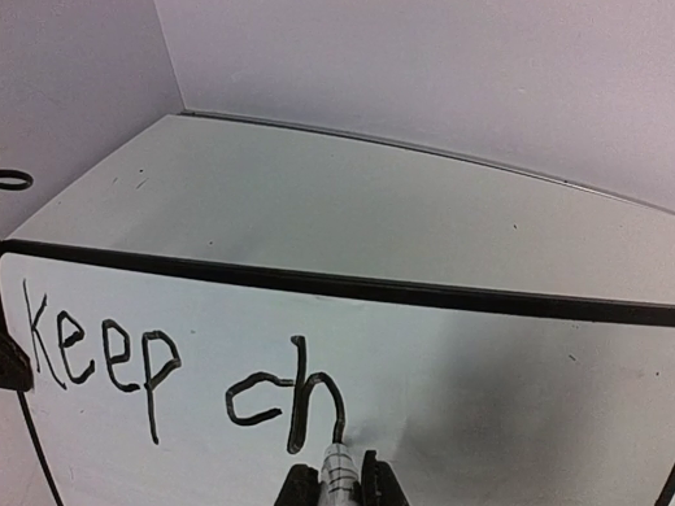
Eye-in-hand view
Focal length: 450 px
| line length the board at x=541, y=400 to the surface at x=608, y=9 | 43.9 centimetres |
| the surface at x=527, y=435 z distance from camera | 12.0 centimetres |
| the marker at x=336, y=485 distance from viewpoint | 8.3 centimetres |
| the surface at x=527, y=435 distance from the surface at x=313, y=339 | 7.3 centimetres |
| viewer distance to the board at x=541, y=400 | 11.7 centimetres |
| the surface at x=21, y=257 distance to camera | 16.6 centimetres |
